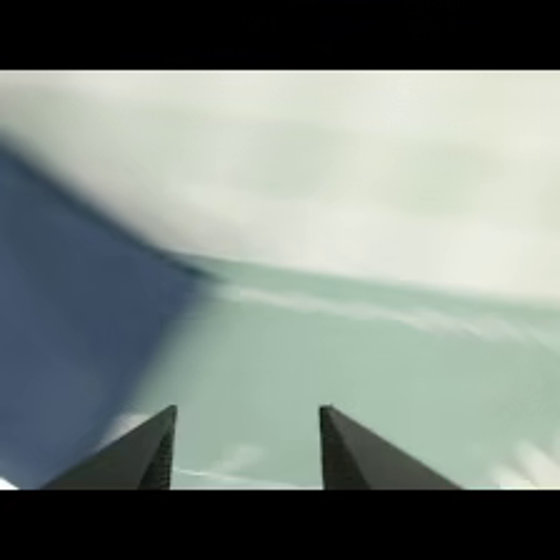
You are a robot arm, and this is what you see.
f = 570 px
Could you work out the distance between the spot at pixel [508, 391] and the spot at pixel [196, 403], in inches? Format: JSON
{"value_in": 7.2}
Guess how far the spot at pixel [73, 318] is from the lens. Measure in inches. Format: JSON
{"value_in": 14.3}
depth from camera for the spot at pixel [173, 211]
Measure in inches. Format: JSON
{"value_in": 13.2}
Work out how far the spot at pixel [233, 113] is from the camera's viewpoint. Measure in inches. Format: JSON
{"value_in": 12.3}
How far off is the spot at pixel [196, 403] from whoever took this picture, in inches? Format: JSON
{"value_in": 14.2}
Guess how far the spot at pixel [338, 426] is from the lens. Measure in inches. Format: JSON
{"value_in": 6.9}
Say how far the spot at pixel [338, 426] is from the spot at pixel [233, 113]. Measure in inches. Format: JSON
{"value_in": 8.0}
